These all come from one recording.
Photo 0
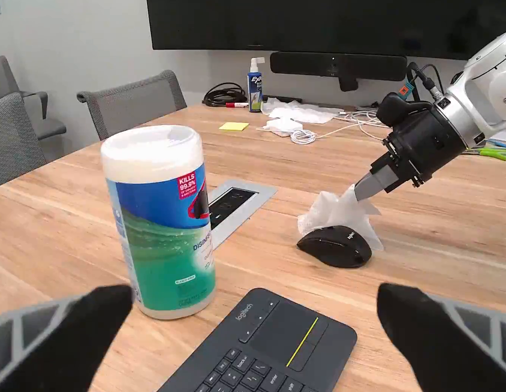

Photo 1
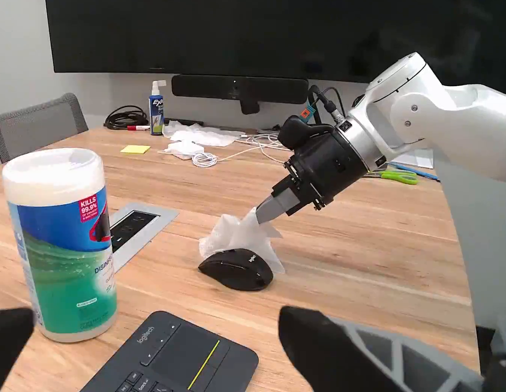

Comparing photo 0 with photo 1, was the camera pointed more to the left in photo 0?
Yes
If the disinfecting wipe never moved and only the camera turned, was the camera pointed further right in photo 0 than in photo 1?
No
